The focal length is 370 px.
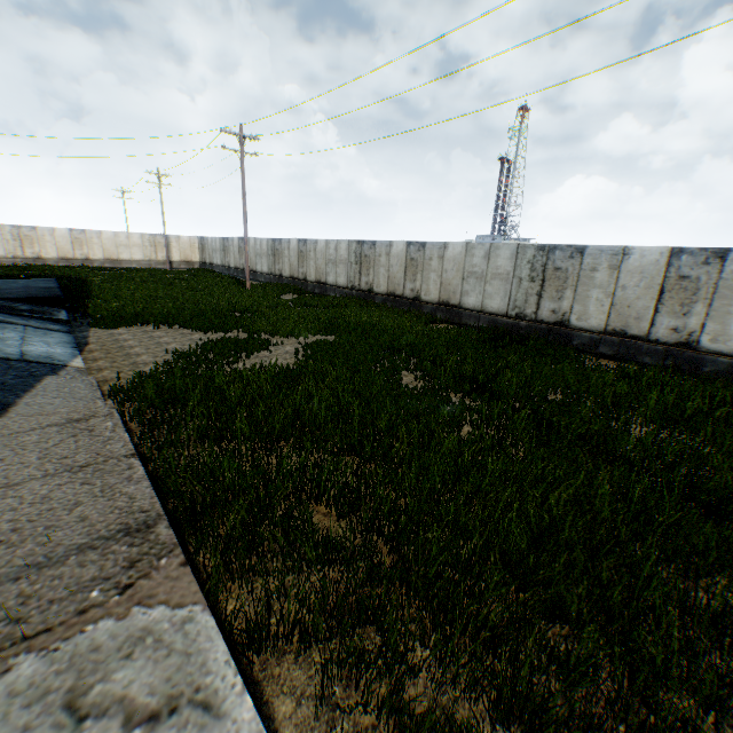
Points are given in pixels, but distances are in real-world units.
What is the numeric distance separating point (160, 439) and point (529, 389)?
7910mm

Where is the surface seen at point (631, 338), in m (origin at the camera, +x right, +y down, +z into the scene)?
(8.83, -0.93, 12.21)

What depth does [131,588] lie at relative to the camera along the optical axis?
276 cm

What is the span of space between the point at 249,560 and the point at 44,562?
1.64 metres

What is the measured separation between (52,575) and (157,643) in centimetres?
116

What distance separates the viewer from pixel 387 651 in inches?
115

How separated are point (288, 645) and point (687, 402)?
8946 millimetres

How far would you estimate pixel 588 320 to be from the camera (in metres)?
13.1

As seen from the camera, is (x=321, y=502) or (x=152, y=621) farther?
(x=321, y=502)

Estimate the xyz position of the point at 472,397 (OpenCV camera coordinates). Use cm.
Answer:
(238, 71, 823)

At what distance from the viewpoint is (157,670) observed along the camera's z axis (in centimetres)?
224

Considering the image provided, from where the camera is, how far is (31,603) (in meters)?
2.61

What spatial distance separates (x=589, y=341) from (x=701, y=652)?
39.2 ft

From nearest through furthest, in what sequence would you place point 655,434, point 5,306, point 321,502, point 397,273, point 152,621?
1. point 152,621
2. point 321,502
3. point 655,434
4. point 5,306
5. point 397,273

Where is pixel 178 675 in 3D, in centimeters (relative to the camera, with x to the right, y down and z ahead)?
(-114, 187, 222)

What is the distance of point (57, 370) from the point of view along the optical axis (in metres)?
8.51

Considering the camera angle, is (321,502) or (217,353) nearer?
(321,502)

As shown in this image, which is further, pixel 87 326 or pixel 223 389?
pixel 87 326

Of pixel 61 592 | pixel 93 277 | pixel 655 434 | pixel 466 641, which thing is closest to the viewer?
pixel 61 592

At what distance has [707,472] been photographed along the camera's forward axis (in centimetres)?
606

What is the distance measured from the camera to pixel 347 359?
10.7 m

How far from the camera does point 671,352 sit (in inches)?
450

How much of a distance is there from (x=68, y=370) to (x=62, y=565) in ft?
24.9
